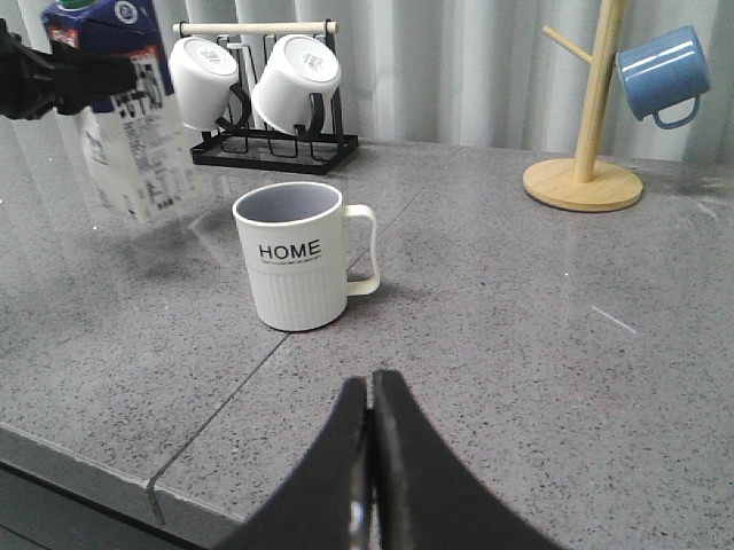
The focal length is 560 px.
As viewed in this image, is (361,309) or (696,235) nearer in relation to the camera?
(361,309)

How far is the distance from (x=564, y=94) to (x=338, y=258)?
1.562 ft

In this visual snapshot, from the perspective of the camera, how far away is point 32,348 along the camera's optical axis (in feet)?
1.47

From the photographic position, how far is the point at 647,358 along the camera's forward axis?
0.40 m

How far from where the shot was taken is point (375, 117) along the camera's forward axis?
87.6 centimetres

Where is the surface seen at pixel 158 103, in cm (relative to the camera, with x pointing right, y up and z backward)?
(-18.3, 14.2, -50.9)

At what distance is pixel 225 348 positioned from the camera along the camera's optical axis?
1.423ft

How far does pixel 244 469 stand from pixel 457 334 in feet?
0.61

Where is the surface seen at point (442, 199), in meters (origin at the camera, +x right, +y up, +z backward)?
(0.091, 0.072, -0.654)

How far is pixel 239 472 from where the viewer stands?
1.091 feet

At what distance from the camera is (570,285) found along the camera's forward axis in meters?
0.48

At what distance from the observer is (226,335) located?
450 mm

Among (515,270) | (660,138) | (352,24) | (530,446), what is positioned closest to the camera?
(530,446)

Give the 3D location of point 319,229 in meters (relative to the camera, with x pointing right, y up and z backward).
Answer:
(-0.032, 0.023, -0.405)

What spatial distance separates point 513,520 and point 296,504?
26mm

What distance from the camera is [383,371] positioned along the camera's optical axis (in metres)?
0.11

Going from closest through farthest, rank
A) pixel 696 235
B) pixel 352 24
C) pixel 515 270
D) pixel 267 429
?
pixel 267 429 < pixel 515 270 < pixel 696 235 < pixel 352 24

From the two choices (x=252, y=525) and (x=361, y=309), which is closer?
(x=252, y=525)

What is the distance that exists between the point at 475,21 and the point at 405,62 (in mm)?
111

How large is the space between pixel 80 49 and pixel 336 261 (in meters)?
0.26

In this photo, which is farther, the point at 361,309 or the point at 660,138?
the point at 660,138

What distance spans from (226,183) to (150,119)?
224mm

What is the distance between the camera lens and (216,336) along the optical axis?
44.9cm
